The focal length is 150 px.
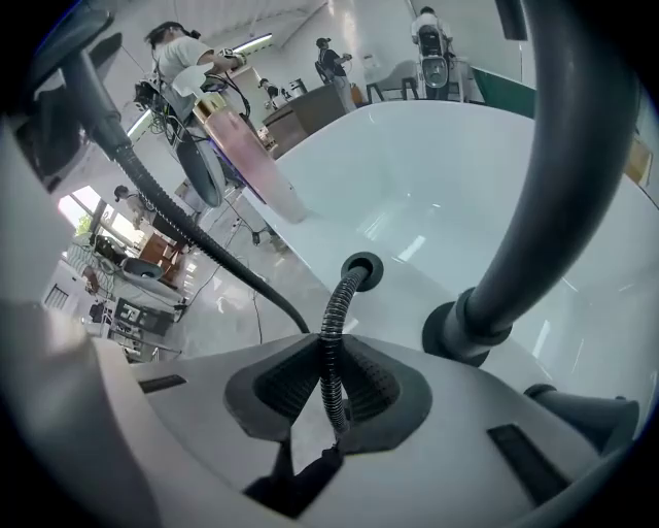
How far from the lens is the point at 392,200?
0.75 m

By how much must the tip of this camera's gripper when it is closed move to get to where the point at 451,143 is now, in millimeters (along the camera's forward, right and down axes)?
(309, 458, -484)

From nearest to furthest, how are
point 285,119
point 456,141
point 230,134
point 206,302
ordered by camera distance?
point 230,134 → point 456,141 → point 285,119 → point 206,302

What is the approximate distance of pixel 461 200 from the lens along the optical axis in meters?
0.52

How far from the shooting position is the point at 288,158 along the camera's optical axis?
543 mm

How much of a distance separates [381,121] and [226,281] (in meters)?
1.69

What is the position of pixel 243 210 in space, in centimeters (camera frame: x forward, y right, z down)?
(204.0, -124.3, -70.3)

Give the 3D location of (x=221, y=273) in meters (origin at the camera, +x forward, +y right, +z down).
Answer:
(1.446, -1.126, 0.146)

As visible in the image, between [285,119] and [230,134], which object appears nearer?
[230,134]

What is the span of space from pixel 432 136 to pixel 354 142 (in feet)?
1.10

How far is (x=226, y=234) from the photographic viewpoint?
1.90 metres

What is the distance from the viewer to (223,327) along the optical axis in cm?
106.9

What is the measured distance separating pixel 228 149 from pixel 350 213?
0.63m

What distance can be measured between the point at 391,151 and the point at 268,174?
696 mm

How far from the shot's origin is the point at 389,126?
557 mm

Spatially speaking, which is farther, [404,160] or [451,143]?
[404,160]

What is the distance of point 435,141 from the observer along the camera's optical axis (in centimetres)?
46.1

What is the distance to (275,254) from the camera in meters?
1.22

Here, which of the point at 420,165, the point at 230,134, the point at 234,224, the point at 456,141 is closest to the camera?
the point at 230,134

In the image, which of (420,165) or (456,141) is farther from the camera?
(420,165)

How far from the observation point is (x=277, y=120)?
3.763ft

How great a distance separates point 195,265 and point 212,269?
76.1 cm

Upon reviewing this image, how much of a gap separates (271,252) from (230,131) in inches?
45.73

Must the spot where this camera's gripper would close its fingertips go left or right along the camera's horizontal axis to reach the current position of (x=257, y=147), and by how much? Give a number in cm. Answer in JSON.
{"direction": "left", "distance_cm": 9.3}

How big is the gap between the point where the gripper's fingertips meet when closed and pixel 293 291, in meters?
0.89

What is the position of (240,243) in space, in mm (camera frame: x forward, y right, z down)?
(1556, -966, -172)

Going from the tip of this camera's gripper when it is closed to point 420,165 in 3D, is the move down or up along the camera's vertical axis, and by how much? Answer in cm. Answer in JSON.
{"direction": "up", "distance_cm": 47.2}
